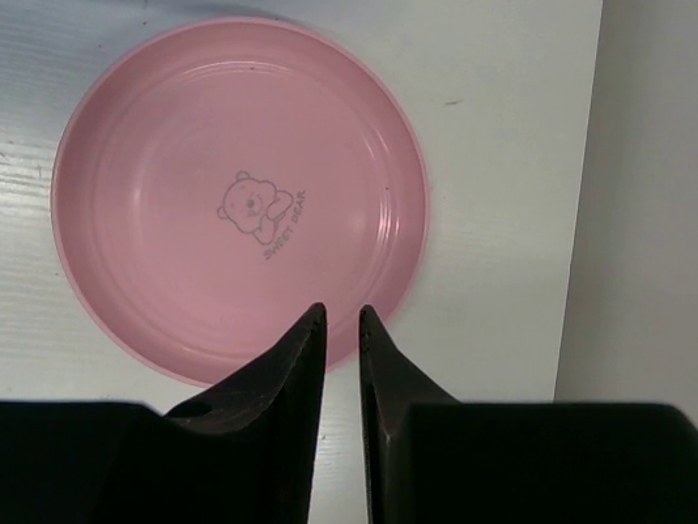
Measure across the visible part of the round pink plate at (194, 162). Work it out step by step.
Real size: about 20.3 cm
Edges: (52, 224), (424, 172)
Size in pixels = sqrt((424 - 52)^2 + (224 - 172)^2) = 376 px
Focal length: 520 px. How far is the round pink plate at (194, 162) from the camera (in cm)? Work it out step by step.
Distance = focal length * real size / size in pixels = 520 * 20.3 / 376 = 28.1 cm
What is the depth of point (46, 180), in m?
0.263
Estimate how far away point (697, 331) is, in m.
0.308
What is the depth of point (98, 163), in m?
0.263
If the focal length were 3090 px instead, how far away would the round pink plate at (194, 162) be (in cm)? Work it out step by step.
Distance = focal length * real size / size in pixels = 3090 * 20.3 / 376 = 166.8 cm
